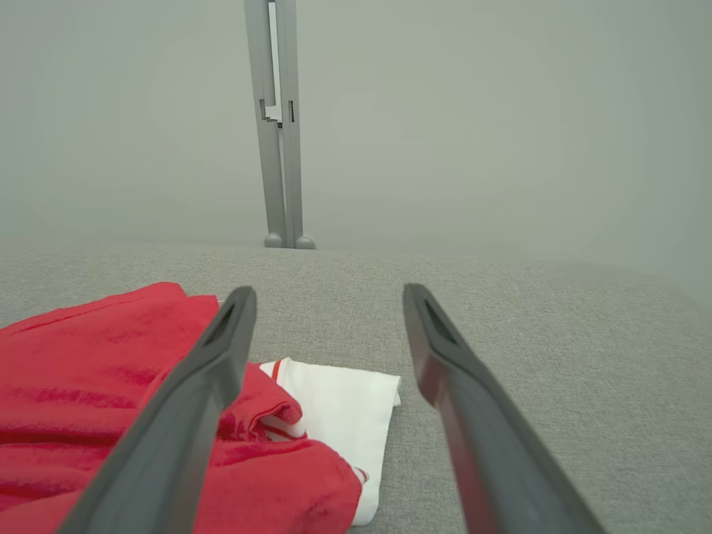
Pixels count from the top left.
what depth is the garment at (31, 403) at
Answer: Approximately 227 mm.
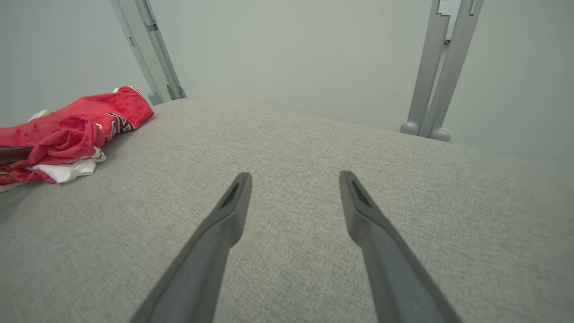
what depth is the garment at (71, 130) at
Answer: Approximately 257 mm.
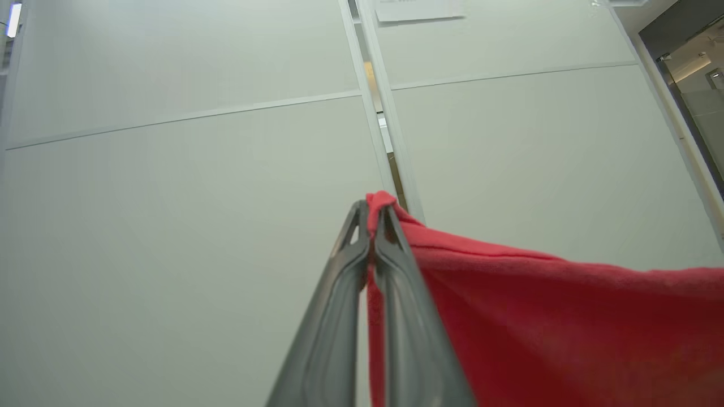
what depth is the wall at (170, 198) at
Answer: Approximately 687 mm.
